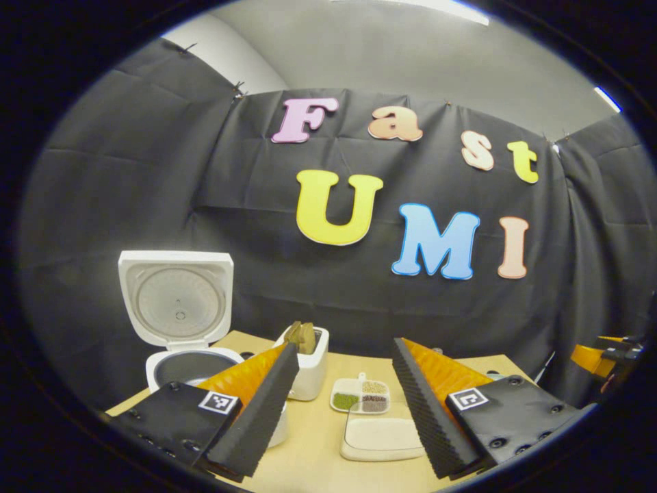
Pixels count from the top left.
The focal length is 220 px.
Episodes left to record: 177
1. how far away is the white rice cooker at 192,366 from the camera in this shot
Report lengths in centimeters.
approximately 38.5 centimetres
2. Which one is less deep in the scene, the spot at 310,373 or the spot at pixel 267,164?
the spot at 310,373
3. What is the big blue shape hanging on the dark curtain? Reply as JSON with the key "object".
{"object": "letter M"}
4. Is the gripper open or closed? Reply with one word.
Open
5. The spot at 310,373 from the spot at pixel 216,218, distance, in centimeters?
approximately 87.1 centimetres
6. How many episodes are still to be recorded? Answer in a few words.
177 episodes
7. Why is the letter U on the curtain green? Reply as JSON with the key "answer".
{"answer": "The letter U is not green; it is yellow."}
